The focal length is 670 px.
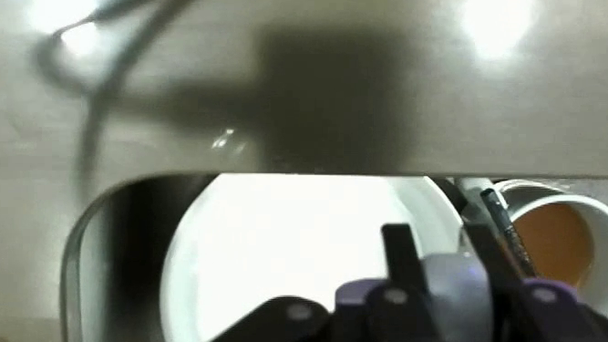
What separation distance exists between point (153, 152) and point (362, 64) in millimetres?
67

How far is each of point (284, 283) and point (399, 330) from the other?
24.3 centimetres

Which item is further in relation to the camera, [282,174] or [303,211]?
[303,211]

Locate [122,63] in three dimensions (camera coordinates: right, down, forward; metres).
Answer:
(-0.052, -0.031, 0.194)

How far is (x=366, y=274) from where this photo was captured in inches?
14.03

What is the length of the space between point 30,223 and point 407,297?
4.88 inches

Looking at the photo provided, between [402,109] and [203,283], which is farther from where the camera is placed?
[203,283]

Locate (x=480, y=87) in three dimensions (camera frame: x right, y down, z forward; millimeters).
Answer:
(54, -26, 206)

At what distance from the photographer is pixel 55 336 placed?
20.4 centimetres

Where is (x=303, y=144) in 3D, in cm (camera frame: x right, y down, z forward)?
(0.0, -0.8, 20.3)

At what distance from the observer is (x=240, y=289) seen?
0.34 m

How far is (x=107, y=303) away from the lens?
30.9cm

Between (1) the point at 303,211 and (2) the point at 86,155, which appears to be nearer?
(2) the point at 86,155

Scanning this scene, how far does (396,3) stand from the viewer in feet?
0.65

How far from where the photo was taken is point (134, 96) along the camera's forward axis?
196mm

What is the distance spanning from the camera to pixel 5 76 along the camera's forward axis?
0.19m

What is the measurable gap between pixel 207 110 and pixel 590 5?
0.395 feet

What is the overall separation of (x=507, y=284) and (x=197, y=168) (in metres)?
0.10

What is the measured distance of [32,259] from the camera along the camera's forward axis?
0.20 m

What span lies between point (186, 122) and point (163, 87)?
12mm

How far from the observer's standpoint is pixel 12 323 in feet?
0.66
